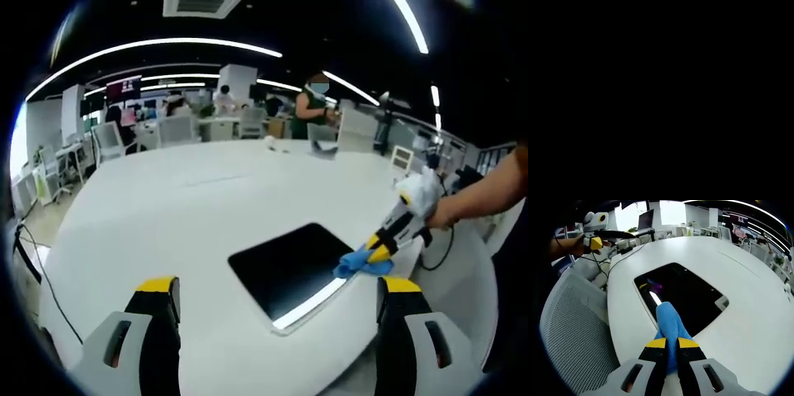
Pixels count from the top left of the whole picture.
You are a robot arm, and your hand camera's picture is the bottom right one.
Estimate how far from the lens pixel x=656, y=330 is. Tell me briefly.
The distance from the camera to pixel x=656, y=330 is 144mm.

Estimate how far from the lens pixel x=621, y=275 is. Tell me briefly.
The distance from the camera to pixel x=621, y=275 is 288mm.

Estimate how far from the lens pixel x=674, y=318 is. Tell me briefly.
The distance from the camera to pixel x=674, y=318 is 122mm.

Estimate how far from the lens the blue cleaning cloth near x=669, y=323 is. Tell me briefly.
The distance from the camera to the blue cleaning cloth near x=669, y=323 is 116mm.

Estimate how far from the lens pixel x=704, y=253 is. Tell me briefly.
The distance from the camera to pixel x=704, y=253 is 354mm.

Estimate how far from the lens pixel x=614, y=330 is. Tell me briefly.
The distance from the camera to pixel x=614, y=330 is 148mm.

